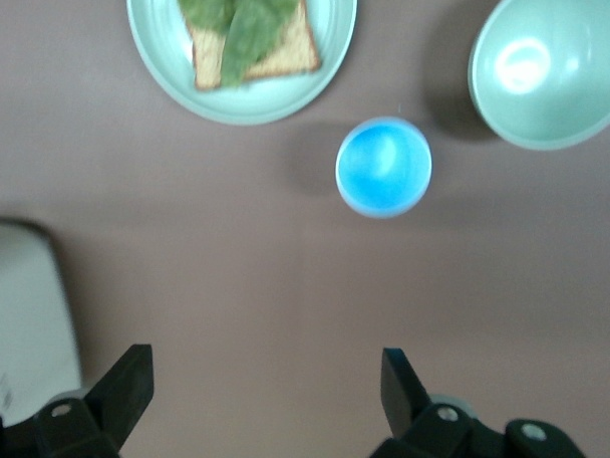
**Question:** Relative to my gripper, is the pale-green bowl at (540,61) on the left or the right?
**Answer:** Right

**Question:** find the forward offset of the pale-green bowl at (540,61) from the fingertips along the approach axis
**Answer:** 199 mm

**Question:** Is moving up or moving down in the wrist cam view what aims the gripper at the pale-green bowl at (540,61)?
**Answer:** Up

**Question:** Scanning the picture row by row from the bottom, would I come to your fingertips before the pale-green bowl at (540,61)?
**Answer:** Yes

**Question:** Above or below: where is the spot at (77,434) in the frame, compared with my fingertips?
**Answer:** Below

